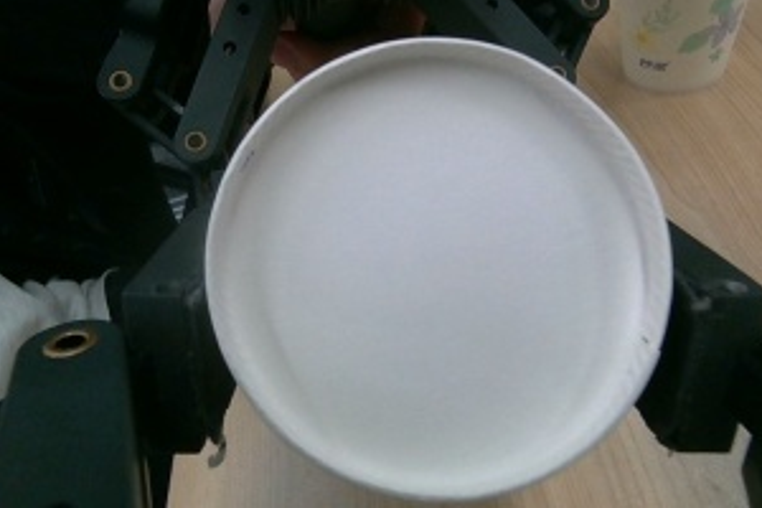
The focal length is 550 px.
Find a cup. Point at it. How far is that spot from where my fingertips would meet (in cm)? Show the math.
Where the fingertips would meet: pixel (415, 235), depth ≈ 11.2 cm
Cup: pixel (440, 267), depth ≈ 6.9 cm
Ahead = object depth - fingertip depth = 6.9 - 11.2 = -4.3 cm
Right of the fingertips ≈ 0.0 cm
Down from the fingertips ≈ 0.2 cm
Total distance = sqrt(ahead^2 + right^2 + down^2) = sqrt((-4.3)^2 + 0.0^2 + 0.2^2) = 4.3 cm
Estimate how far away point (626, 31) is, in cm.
29.4
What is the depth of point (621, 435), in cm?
19.9
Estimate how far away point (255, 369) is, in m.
0.067
